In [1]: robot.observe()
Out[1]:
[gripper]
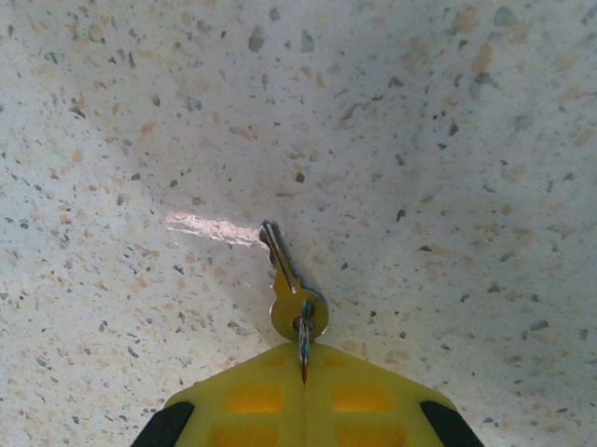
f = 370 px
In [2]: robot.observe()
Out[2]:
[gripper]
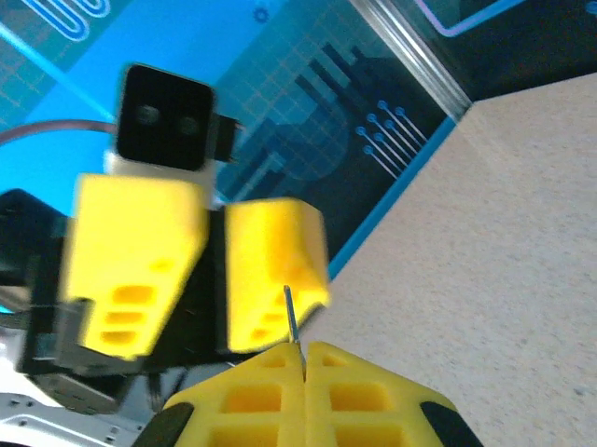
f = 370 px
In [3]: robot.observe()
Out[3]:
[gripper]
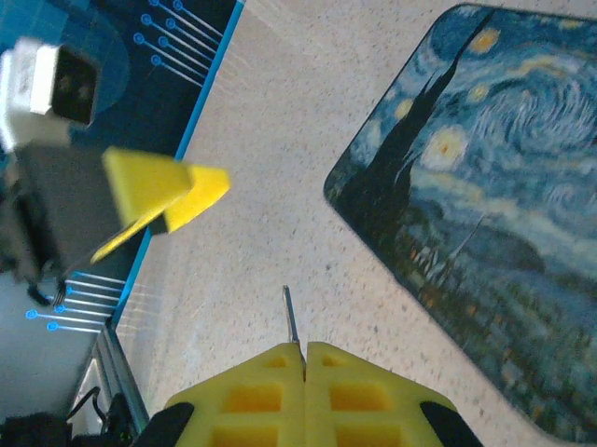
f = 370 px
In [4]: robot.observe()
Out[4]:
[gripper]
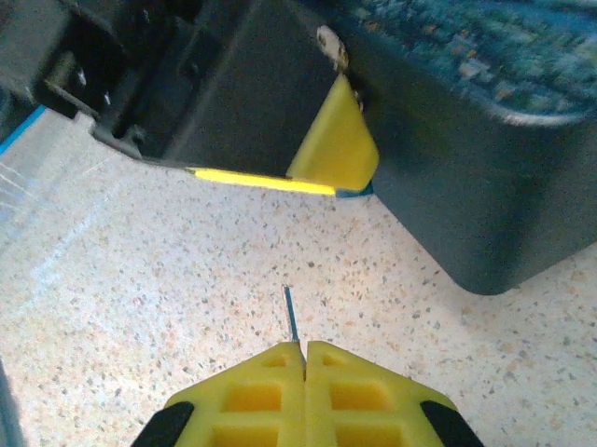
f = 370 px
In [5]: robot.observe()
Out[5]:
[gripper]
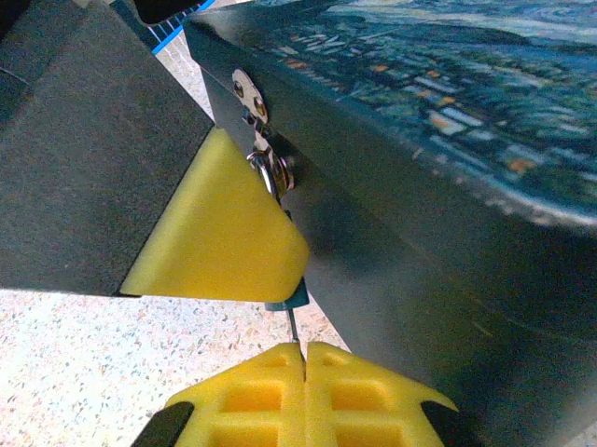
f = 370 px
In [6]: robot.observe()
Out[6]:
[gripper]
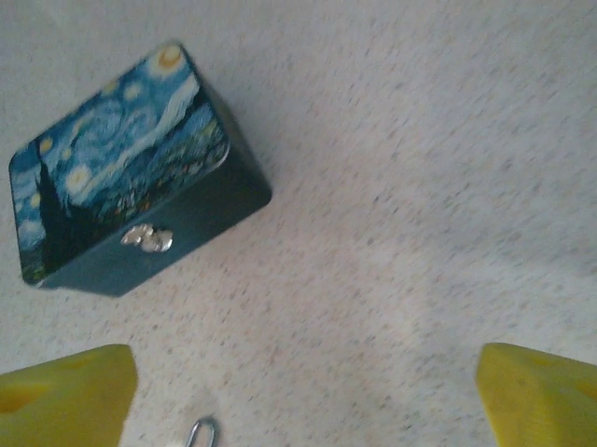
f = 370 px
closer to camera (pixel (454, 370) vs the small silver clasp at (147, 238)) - pixel (454, 370)
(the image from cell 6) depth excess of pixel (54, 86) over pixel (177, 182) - 21.2cm
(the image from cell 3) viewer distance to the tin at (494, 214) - 14.5cm
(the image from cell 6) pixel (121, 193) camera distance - 24.2cm
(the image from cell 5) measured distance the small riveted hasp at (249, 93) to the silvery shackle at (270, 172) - 2.2cm
